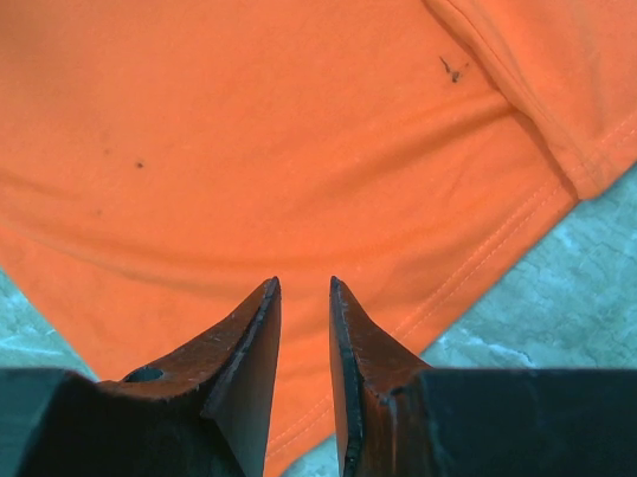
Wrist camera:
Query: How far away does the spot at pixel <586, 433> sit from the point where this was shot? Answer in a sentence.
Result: The spot at pixel <586, 433> sits 31 mm from the camera.
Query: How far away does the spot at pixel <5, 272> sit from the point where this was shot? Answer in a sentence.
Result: The spot at pixel <5, 272> sits 282 mm from the camera.
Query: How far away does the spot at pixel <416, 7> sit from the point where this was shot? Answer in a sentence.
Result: The spot at pixel <416, 7> sits 239 mm from the camera.
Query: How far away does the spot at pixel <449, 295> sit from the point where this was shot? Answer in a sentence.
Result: The spot at pixel <449, 295> sits 241 mm from the camera.
